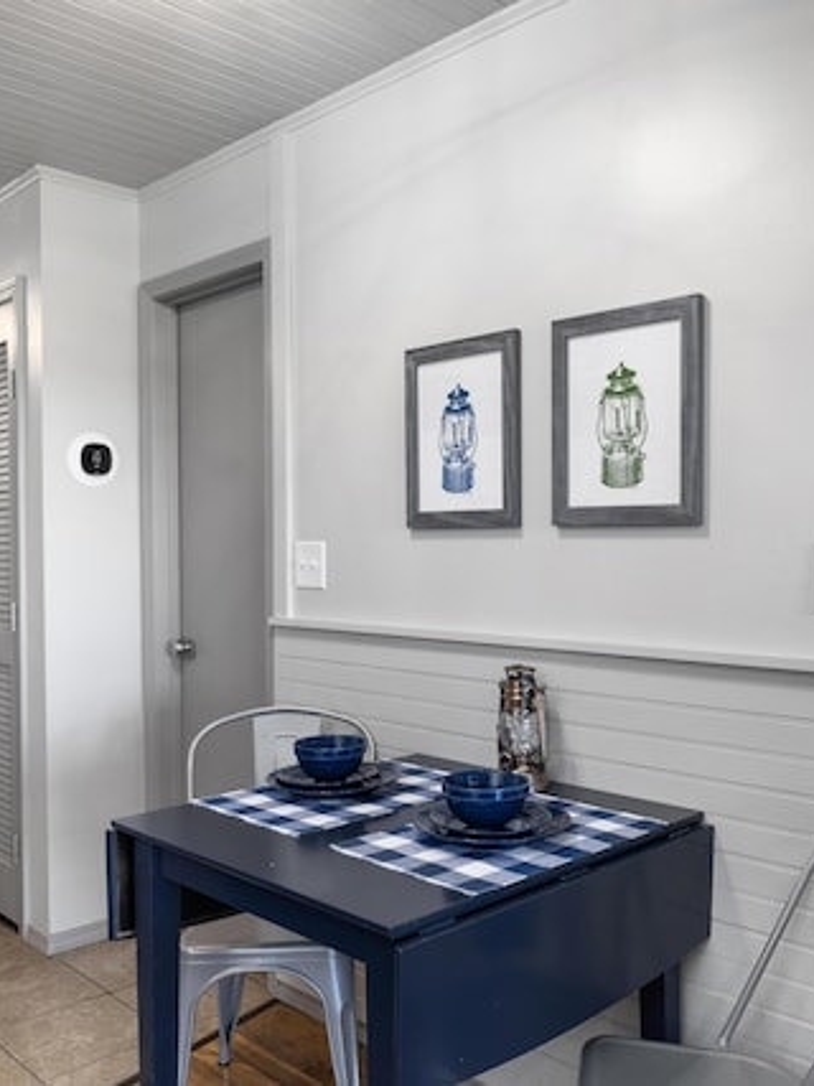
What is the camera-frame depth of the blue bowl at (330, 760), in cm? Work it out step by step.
Opposite edges: (293, 752), (366, 752)
True span across the line of sight ~ 14.6 cm
Span in the image = 366 - 293 = 73 px
Focal length ~ 1020 px
Depth = focal length * true span / span in the image = 1020 * 14.6 / 73 = 204.0 cm
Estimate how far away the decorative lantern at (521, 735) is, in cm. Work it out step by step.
Opposite edges: (532, 666), (532, 788)
True span across the line of sight ~ 25.0 cm
Span in the image = 788 - 666 = 122 px
Depth = focal length * true span / span in the image = 1020 * 25.0 / 122 = 209.0 cm
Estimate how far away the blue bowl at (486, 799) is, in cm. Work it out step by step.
Opposite edges: (442, 795), (530, 795)
True span across the line of sight ~ 14.8 cm
Span in the image = 530 - 442 = 88 px
Depth = focal length * true span / span in the image = 1020 * 14.8 / 88 = 171.5 cm
